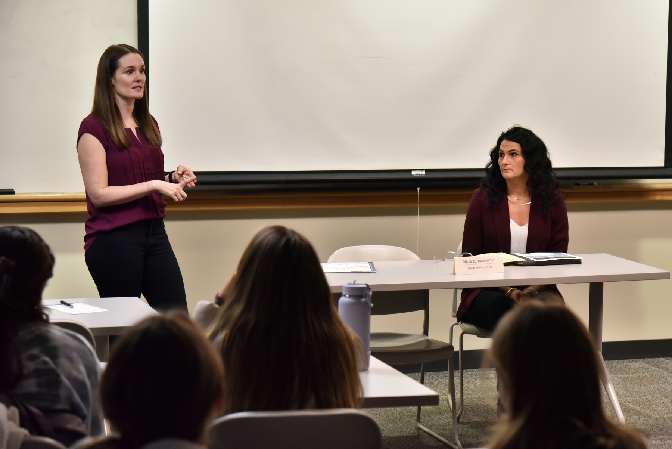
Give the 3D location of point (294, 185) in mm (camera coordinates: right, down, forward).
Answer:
(-222, -212, 7133)

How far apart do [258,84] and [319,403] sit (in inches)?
178

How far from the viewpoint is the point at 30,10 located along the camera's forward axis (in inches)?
258

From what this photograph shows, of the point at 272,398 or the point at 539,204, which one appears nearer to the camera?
the point at 272,398

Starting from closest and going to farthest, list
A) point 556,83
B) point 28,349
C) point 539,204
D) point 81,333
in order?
point 28,349 → point 81,333 → point 539,204 → point 556,83

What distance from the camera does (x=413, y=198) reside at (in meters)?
7.44

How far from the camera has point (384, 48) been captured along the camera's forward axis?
7277mm

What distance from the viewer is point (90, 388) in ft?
8.63

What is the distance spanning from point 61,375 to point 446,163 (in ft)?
17.1

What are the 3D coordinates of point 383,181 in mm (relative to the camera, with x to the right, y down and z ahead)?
(262, -237, 7266)

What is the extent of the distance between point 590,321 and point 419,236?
1714mm

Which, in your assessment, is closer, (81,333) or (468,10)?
(81,333)

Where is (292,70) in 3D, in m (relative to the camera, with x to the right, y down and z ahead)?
(-0.23, -0.83, 7.09)

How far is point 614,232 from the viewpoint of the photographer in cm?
799

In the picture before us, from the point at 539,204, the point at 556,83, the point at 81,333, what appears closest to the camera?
the point at 81,333

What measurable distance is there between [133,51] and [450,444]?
213 cm

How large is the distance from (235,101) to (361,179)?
824 mm

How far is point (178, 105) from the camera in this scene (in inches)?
271

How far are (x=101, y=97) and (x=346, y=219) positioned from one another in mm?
2238

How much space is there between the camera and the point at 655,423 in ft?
20.0

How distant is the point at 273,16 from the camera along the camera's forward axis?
6.99m

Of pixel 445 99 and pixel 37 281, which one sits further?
pixel 445 99

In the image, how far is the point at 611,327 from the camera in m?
8.17
